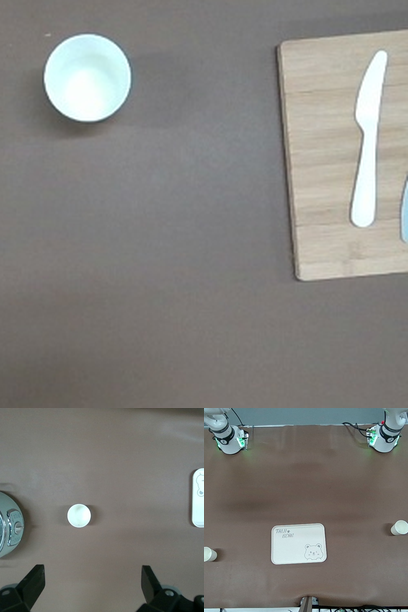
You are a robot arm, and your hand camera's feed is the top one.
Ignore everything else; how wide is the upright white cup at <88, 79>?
3 in
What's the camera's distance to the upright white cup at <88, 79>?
24 in
